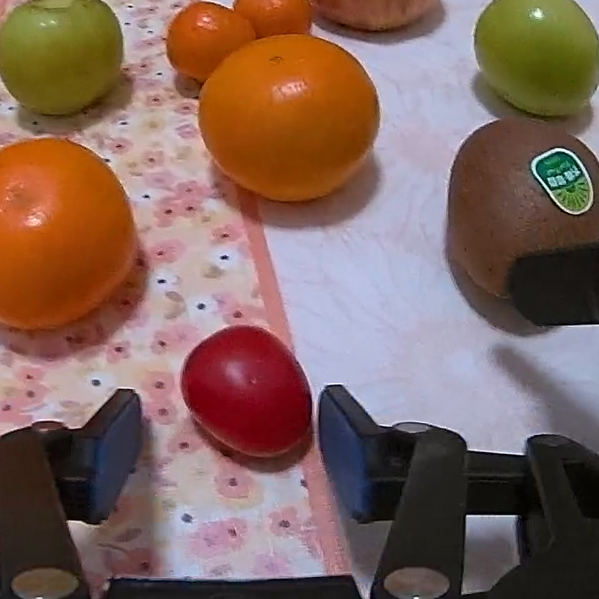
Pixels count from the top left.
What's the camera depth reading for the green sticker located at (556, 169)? Somewhere near 16.3 cm.
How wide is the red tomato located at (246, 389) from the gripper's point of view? 2.8 cm wide.
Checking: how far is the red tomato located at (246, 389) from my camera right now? Looks like 15.0 cm.
